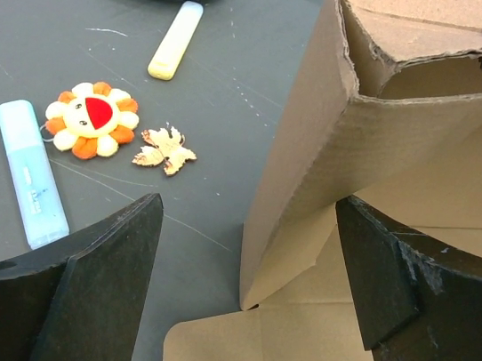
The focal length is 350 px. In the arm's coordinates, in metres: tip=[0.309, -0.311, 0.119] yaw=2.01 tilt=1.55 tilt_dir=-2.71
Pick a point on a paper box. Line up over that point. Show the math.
Paper box: at (394, 109)
Spot straight below the gripper: (223, 281)
Gap right in the picture ≈ 0.025 m
Gap up in the picture ≈ -0.016 m (measured parallel to the ground, though from here the point appears above the landing spot)
Picture right, in the arm's axes = (cos(yaw), sin(yaw)) = (cos(2.01), sin(2.01)) = (-0.425, 0.905)
Picture up, in the arm's axes = (-sin(yaw), cos(yaw)) = (-0.905, -0.425)
Move = gap right × picture right + gap up × picture up = 0.025 × (-0.425, 0.905) + (-0.016) × (-0.905, -0.425) = (0.004, 0.029) m
New position = tip + move = (0.309, -0.311) + (0.004, 0.029) = (0.313, -0.282) m
Length of the move = √(0.004² + 0.029²) = 0.029 m
Lined up before moving (within 0.02 m)? 0.029 ≥ 0.02, so no
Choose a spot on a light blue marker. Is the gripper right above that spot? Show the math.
Light blue marker: at (44, 219)
Spot straight below the gripper: (223, 281)
Gap right in the picture ≈ -0.116 m
Gap up in the picture ≈ 0.025 m
Picture right, in the arm's axes = (cos(yaw), sin(yaw)) = (cos(2.01), sin(2.01)) = (-0.425, 0.905)
Picture up, in the arm's axes = (-sin(yaw), cos(yaw)) = (-0.905, -0.425)
Move = gap right × picture right + gap up × picture up = -0.116 × (-0.425, 0.905) + 0.025 × (-0.905, -0.425) = (0.027, -0.116) m
New position = tip + move = (0.309, -0.311) + (0.027, -0.116) = (0.336, -0.427) m
Length of the move = √(0.027² + (-0.116)²) = 0.119 m
Lined up (within 0.02 m)? 0.119 ≥ 0.02, so no
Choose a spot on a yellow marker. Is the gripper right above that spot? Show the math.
Yellow marker: at (166, 59)
Spot straight below the gripper: (223, 281)
Gap right in the picture ≈ -0.065 m
Gap up in the picture ≈ 0.189 m
Picture right, in the arm's axes = (cos(yaw), sin(yaw)) = (cos(2.01), sin(2.01)) = (-0.425, 0.905)
Picture up, in the arm's axes = (-sin(yaw), cos(yaw)) = (-0.905, -0.425)
Move = gap right × picture right + gap up × picture up = -0.065 × (-0.425, 0.905) + 0.189 × (-0.905, -0.425) = (-0.143, -0.139) m
New position = tip + move = (0.309, -0.311) + (-0.143, -0.139) = (0.166, -0.450) m
Length of the move = √((-0.143)² + (-0.139)²) = 0.199 m
Lined up (within 0.02 m)? 0.199 ≥ 0.02, so no
